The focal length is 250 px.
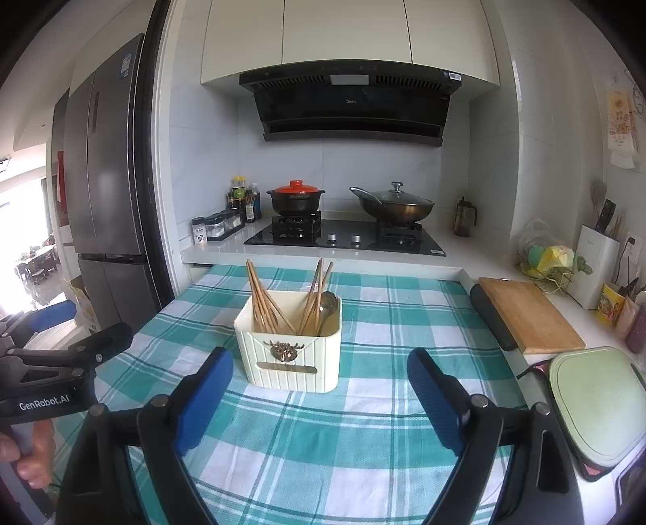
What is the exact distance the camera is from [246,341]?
351 mm

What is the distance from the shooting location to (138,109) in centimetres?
57.1

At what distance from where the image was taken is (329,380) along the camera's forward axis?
14.92 inches

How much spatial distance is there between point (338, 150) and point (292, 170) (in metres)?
0.266

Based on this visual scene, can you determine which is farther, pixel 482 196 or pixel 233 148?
pixel 233 148

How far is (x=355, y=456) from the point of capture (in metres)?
0.278

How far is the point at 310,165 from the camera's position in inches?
47.73

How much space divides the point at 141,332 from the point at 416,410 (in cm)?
63.5

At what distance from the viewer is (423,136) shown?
37.96 inches

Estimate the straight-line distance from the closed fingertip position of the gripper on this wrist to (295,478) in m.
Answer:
0.257

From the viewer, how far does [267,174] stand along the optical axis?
4.144 feet

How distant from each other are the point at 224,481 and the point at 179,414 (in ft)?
0.926

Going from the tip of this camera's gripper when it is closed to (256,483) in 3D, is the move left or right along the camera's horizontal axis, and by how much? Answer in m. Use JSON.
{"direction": "left", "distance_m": 0.082}

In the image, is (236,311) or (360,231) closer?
(236,311)

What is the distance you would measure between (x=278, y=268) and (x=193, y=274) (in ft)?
1.312

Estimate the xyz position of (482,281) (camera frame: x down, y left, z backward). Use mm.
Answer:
(5, -455, -583)

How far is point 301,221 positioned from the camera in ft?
3.335

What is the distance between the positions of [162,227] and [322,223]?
72.7cm

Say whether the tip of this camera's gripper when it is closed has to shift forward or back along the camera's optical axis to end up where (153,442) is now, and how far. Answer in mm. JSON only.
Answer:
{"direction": "back", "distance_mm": 74}

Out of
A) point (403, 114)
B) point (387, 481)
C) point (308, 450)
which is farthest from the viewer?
point (403, 114)

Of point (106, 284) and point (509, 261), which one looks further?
point (106, 284)

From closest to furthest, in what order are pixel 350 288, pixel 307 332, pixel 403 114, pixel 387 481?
pixel 387 481, pixel 307 332, pixel 350 288, pixel 403 114

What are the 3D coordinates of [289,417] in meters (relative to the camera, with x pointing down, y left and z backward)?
(0.215, 0.046, -0.343)

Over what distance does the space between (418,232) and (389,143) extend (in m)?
0.530

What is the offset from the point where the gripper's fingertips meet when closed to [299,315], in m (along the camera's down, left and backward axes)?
(0.031, 0.037, -0.331)

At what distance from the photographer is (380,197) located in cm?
88.7

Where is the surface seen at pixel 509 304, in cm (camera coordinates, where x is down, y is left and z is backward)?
(6.0, -45.9, -46.6)
